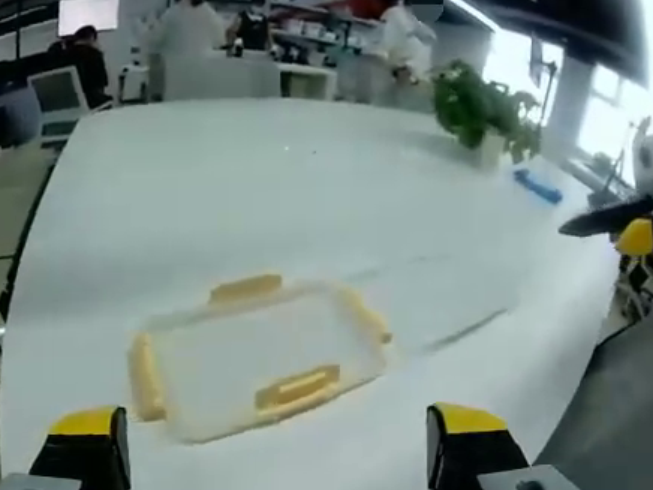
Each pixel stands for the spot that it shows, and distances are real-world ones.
The Euclidean distance from the point at 432,117 to the point at 277,23 measures 154.1 inches.
Taking depth into account, the point at 375,119 and the point at 445,306 are 35.8 inches apart.
Along the camera's viewing axis, the point at 172,270 is 11.2 inches out.
From the camera's viewpoint, the farther of the point at 375,119 and the point at 432,117 is the point at 432,117.
Taking depth into account, the point at 475,433 and the point at 172,270 are 11.4 inches apart.
Along the camera's viewing axis, the point at 369,247 is 15.0 inches out.
The point at 445,306 appears at a camera distance of 12.6 inches.
